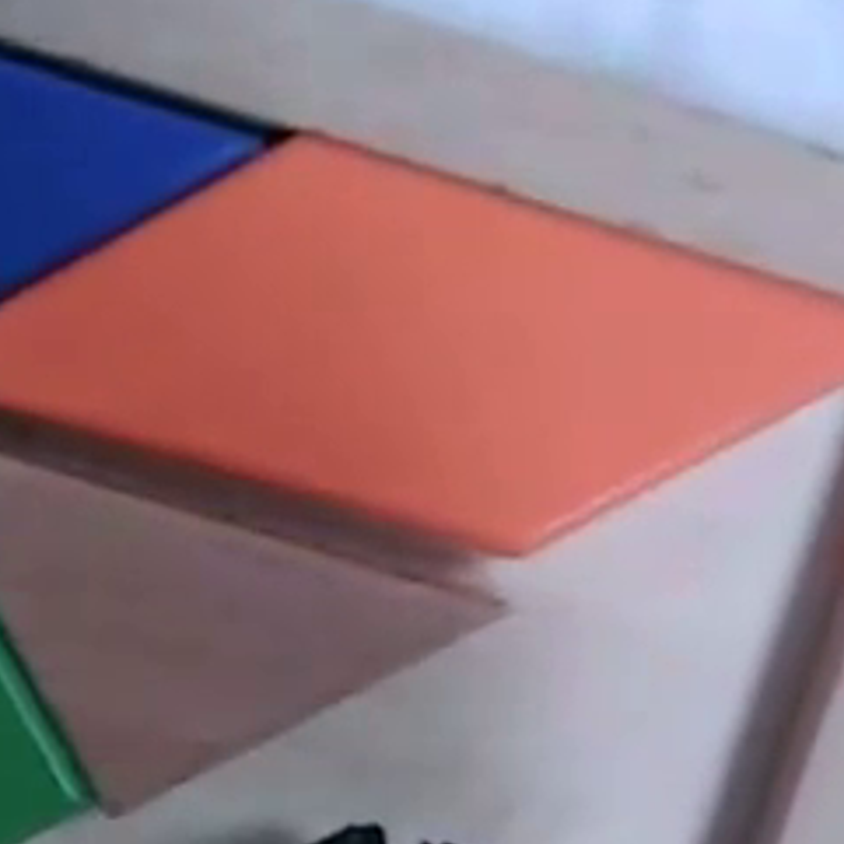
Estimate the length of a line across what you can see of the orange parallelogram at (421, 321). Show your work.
True size ≈ 2.6 cm
Edge pixels: (363, 514), (463, 182)
Apparent size = √((463 − 363)² + (514 − 182)²) = 347 px
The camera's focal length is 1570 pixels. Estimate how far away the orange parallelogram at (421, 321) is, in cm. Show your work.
Distance = focal length × true size ÷ apparent size = 1570 × 2.6 ÷ 347 = 11.8 cm
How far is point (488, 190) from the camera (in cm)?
11.7
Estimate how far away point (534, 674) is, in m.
0.129
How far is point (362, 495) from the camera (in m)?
0.119
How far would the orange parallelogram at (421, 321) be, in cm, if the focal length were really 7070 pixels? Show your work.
Distance = focal length × true size ÷ apparent size = 7070 × 2.6 ÷ 347 = 53.0 cm
